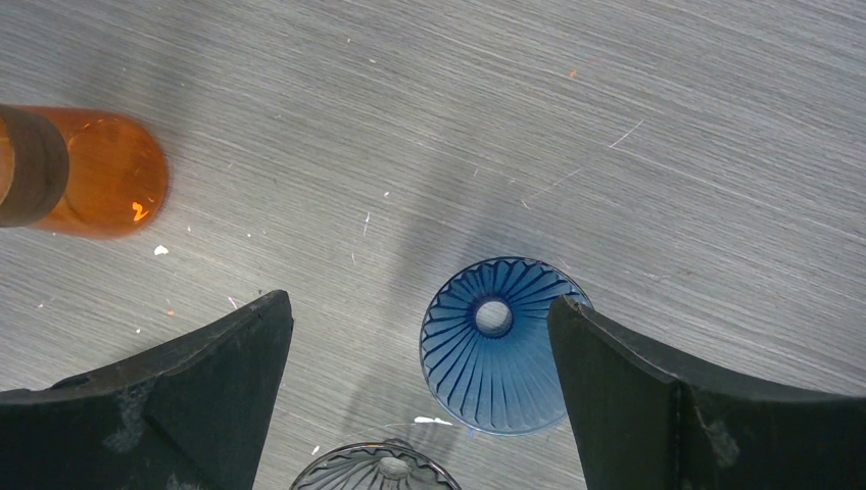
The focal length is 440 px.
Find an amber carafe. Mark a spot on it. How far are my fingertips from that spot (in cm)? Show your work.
Where the fingertips would meet: at (418, 304), depth: about 14.9 cm
Amber carafe: at (85, 148), depth: about 25.0 cm
Ahead = object depth - fingertip depth = 25.0 - 14.9 = 10.1 cm
Right of the fingertips: about -19.3 cm
Down from the fingertips: about -7.6 cm
Straight-line distance = sqrt(ahead^2 + right^2 + down^2) = sqrt(10.1^2 + (-19.3)^2 + (-7.6)^2) = 23.1 cm
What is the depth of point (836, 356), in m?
0.297
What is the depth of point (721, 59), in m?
0.288
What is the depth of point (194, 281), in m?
0.321
